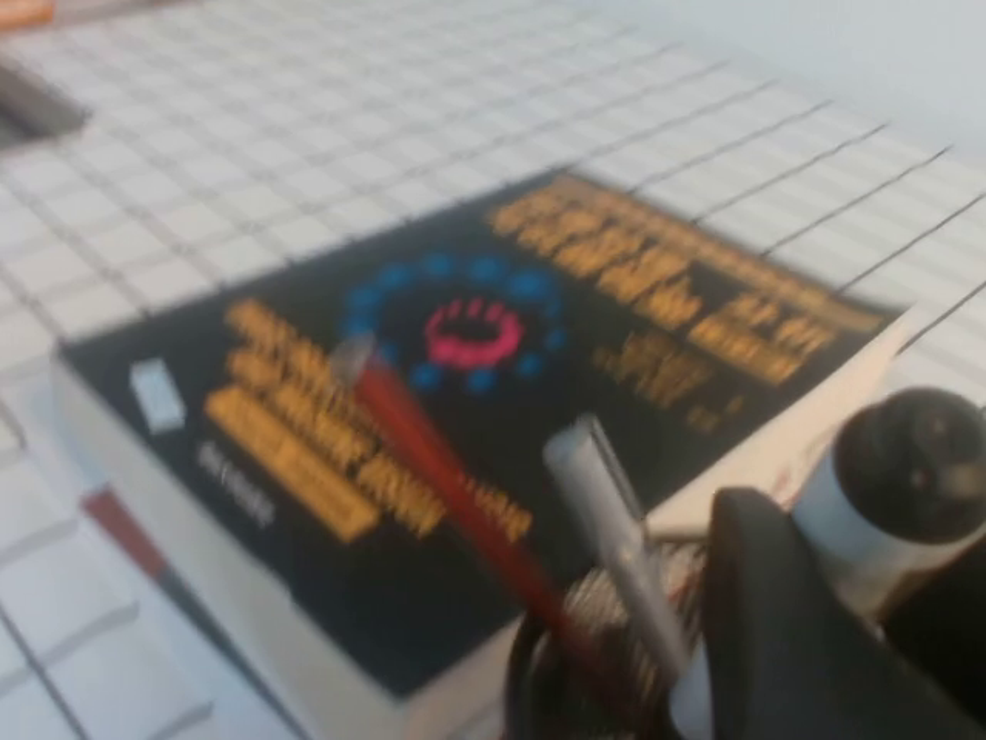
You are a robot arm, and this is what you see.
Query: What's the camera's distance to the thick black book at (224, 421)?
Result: 29.9 centimeters.
